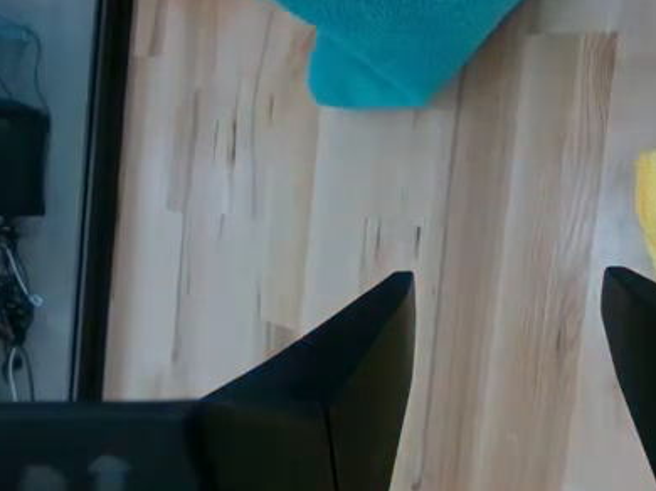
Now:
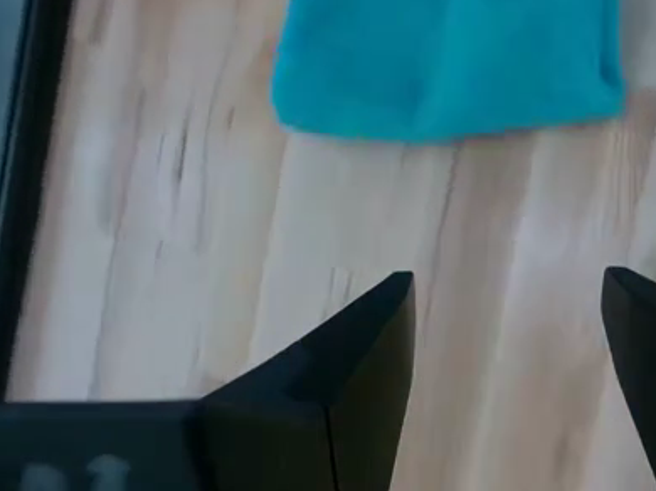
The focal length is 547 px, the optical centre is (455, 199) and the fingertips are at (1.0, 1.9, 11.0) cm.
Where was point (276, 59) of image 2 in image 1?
[310, 52]
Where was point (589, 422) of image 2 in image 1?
[575, 343]
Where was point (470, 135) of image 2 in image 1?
[466, 88]
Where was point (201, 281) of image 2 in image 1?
[258, 245]
